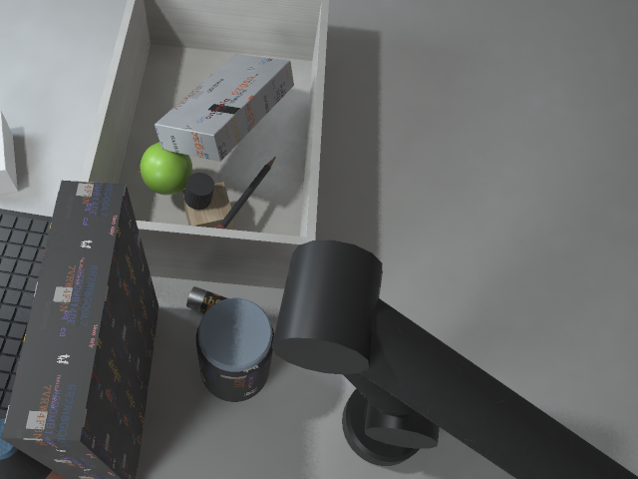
- The pencil at (x=232, y=212) to the cap at (x=198, y=191), how far? No need to be exact.
- Roughly 5 centimetres in a straight line.
- What's the z-distance of the pencil at (x=232, y=212) from the camera? No need to be exact.
- Maybe 76 centimetres.
- Given the cap at (x=198, y=191) and the jar at (x=234, y=349), return the one farther from the camera.
- The cap is further.
